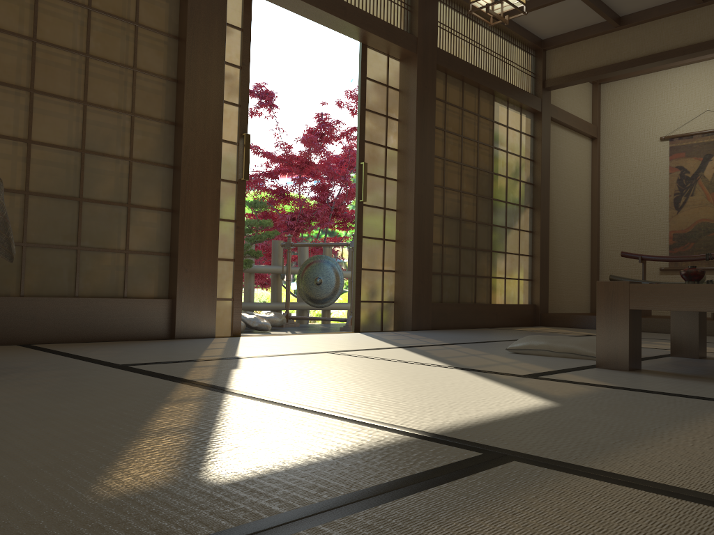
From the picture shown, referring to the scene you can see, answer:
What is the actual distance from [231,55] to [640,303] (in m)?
2.88

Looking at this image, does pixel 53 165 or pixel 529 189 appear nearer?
pixel 53 165

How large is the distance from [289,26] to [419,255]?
8.10 metres

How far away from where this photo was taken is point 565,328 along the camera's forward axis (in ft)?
19.5

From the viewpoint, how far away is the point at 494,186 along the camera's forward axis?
5.93 metres

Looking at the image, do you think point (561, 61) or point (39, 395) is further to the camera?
point (561, 61)

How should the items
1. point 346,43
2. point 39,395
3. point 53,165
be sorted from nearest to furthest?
point 39,395, point 53,165, point 346,43

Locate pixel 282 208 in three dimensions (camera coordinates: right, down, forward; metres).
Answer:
(-1.22, -0.96, 10.05)

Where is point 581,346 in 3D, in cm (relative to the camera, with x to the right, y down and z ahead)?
(104, 37, 287)

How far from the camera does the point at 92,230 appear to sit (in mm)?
3202

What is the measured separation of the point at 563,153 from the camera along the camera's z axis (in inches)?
273

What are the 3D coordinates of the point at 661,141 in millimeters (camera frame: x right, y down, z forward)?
(3421, -1415, 6951)

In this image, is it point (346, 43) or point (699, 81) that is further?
point (346, 43)

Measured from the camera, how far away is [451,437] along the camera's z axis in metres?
1.18

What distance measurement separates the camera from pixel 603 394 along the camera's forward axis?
5.83ft

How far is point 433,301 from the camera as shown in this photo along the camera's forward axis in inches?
206

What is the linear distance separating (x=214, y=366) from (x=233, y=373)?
22cm

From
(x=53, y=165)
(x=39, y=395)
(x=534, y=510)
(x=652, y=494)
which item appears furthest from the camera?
(x=53, y=165)

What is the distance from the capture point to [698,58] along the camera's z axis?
666cm

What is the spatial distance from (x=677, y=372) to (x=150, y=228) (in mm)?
2675

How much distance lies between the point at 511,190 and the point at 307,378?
4.66 m

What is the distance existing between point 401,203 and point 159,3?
2336mm

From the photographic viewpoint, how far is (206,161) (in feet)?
11.7
